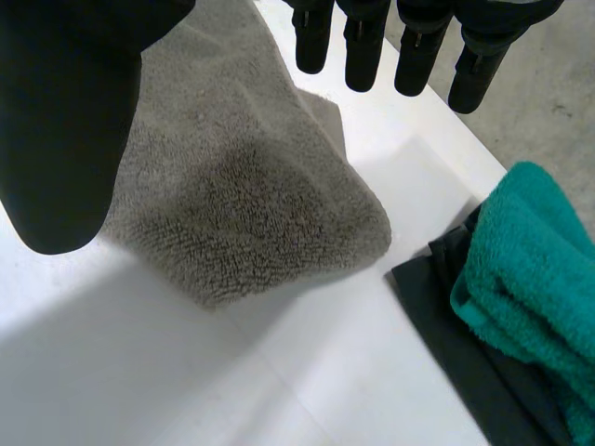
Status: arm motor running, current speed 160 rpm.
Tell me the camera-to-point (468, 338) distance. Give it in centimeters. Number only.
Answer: 26.9
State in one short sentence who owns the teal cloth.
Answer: I can't tell who owns it from the photo.
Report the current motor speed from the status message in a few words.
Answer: 160 rpm
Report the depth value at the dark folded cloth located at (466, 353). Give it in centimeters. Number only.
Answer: 26.4
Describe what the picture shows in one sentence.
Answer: Black gripper fingers hover above a white surface holding a grey-brown towel, with a teal cloth on top of dark fabric to the right.
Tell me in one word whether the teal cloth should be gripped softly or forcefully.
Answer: Softly
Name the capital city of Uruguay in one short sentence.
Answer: The capital of Uruguay is Montevideo.
